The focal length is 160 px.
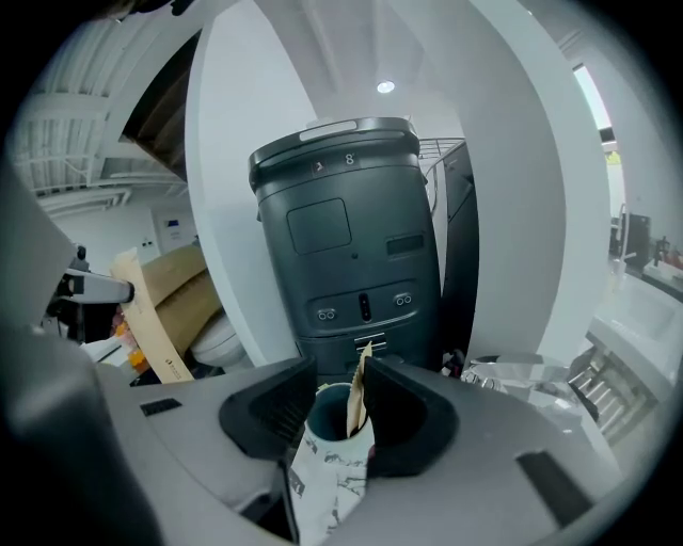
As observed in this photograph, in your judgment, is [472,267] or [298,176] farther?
[472,267]

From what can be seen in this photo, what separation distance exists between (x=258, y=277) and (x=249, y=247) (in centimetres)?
13.4

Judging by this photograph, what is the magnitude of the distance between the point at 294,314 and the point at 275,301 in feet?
0.898

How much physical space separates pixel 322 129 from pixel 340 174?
0.118 metres

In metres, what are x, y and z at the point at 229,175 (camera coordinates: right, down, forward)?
(-0.458, -0.404, 0.516)

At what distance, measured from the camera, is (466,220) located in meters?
0.526

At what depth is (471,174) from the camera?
0.435 m

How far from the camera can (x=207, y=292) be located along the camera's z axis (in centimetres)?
72.1

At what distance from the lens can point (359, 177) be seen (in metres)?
0.381

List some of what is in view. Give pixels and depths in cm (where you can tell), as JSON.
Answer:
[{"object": "tan toothbrush", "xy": [359, 397]}, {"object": "dark grey bin", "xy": [348, 245], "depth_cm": 42.7}, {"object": "marble-patterned cup", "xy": [332, 461]}]

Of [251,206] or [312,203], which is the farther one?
[251,206]

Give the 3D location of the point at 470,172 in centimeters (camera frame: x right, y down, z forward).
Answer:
(46.5, -37.3, 43.7)

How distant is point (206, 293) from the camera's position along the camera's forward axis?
712 mm

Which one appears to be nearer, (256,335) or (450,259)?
(256,335)

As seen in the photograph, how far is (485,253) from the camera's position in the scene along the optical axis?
0.331 meters

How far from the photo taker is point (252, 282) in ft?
2.001

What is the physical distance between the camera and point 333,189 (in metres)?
0.388

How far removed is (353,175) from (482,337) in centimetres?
57.9
